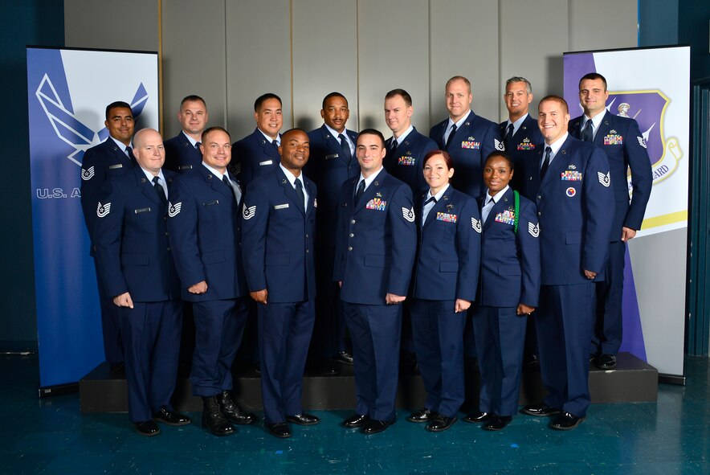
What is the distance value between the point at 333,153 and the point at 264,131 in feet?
1.69

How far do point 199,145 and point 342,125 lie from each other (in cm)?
103

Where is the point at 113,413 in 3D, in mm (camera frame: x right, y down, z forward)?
(-1638, 1193, 4395)

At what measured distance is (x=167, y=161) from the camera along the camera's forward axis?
464 cm

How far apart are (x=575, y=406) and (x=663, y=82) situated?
2.55 m

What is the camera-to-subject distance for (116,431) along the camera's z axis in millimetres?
4059

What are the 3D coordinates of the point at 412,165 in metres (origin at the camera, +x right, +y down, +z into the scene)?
(0.39, -0.48, 4.35)

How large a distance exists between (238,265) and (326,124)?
51.8 inches

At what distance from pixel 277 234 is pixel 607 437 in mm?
2301

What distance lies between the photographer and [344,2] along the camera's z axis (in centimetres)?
559

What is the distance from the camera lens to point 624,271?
502cm

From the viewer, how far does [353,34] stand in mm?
5605

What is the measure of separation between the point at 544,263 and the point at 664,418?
51.8 inches

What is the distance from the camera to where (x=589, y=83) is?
445cm

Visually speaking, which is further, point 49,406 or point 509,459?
point 49,406

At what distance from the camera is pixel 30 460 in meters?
3.62

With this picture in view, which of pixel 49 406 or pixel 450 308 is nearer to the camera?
pixel 450 308

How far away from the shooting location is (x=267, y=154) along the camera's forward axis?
454 cm

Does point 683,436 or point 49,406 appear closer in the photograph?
point 683,436

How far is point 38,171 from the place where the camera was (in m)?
4.76

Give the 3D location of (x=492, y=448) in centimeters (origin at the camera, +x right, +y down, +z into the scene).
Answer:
(79, 121, 370)
